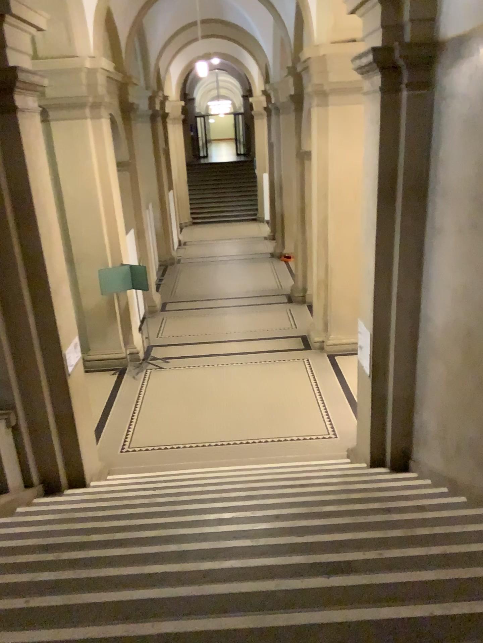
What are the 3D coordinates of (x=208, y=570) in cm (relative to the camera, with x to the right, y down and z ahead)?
(-15, 123, 257)

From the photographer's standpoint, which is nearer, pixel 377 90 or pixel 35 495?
pixel 377 90

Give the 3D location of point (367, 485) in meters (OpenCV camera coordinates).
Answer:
(1.03, 1.38, 4.31)

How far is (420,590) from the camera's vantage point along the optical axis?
2291 millimetres

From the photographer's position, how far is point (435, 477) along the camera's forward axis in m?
4.27

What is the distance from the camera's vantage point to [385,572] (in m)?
2.49

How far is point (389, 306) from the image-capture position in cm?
466

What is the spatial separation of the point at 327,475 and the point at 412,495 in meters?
1.05

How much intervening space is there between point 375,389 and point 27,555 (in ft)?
10.3

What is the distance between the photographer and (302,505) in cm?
382

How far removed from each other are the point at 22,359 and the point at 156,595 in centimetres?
296

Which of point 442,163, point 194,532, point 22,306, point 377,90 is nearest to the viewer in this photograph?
point 194,532

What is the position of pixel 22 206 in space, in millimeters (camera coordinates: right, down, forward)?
(-1842, -919, 4508)

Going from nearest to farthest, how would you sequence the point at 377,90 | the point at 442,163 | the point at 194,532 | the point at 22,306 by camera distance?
the point at 194,532, the point at 442,163, the point at 377,90, the point at 22,306

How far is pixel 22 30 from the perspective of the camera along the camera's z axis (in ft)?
14.2

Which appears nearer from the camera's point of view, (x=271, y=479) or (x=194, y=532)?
(x=194, y=532)

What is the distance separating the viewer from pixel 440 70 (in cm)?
374

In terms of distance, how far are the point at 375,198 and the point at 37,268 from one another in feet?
9.74

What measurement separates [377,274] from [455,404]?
1354mm

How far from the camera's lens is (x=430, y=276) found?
4234 millimetres

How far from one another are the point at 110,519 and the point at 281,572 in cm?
168

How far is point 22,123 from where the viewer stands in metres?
4.86
